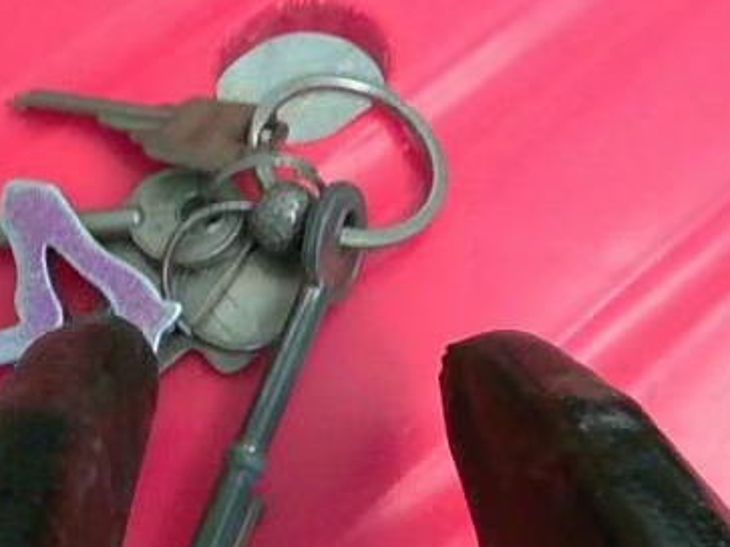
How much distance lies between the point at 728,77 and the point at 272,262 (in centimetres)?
8.8

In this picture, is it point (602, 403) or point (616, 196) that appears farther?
point (616, 196)

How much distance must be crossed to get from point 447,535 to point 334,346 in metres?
0.033

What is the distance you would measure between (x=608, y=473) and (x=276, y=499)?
63mm

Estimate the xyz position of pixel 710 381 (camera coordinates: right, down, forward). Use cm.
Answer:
(5.4, 1.7, 13.2)

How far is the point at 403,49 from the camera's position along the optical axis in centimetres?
14.9

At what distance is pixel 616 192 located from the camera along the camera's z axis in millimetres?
142

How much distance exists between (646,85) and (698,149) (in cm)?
1.5

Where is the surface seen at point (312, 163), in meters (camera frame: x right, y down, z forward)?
(-0.009, -0.019, 0.139)

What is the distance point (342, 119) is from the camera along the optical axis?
14.3cm

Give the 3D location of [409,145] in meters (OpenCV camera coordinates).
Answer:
(0.007, -0.022, 0.143)

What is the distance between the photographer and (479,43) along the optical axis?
15.1 cm

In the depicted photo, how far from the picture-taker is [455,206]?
0.455 ft

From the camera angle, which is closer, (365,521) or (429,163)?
(365,521)

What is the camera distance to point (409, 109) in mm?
142

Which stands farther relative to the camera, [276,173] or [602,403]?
[276,173]

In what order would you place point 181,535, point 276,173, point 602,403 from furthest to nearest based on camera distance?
point 276,173 → point 181,535 → point 602,403

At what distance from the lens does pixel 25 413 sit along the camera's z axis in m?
0.068

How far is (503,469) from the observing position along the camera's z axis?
3.26 inches

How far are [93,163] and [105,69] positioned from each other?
19mm

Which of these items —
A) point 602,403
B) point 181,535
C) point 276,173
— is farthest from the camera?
point 276,173

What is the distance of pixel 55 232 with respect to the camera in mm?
123

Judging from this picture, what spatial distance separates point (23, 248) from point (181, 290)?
0.026 meters
